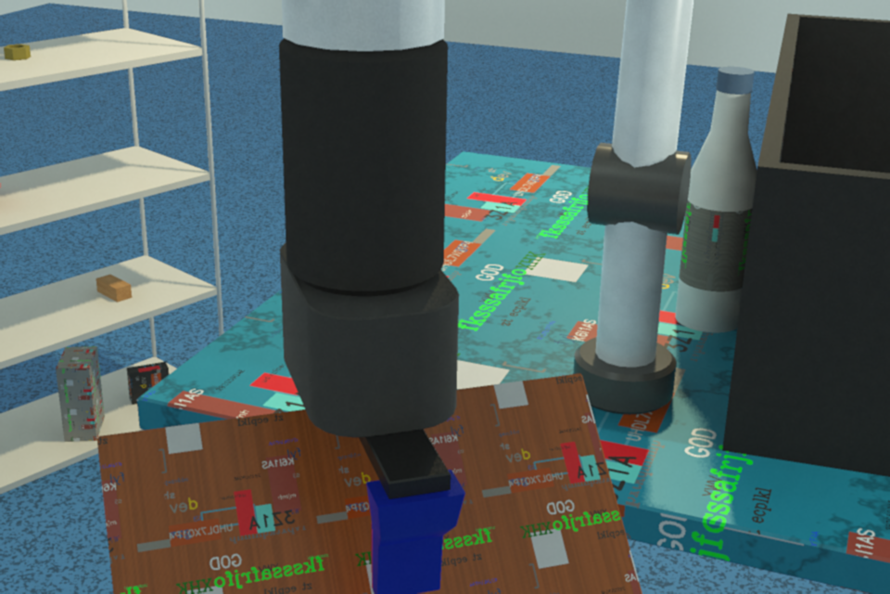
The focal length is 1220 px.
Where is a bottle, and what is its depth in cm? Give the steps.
Location: (718, 213)
Opposite edges: (703, 330), (736, 67)
Apparent size = √((736 - 703)² + (330 - 67)²) = 265 px
Physical size ≈ 23.5 cm
Depth = focal length · physical size / apparent size = 1220 · 23.5 / 265 = 108.2 cm
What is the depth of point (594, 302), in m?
1.154
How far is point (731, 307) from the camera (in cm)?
108.9
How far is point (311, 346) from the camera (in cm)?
36.4
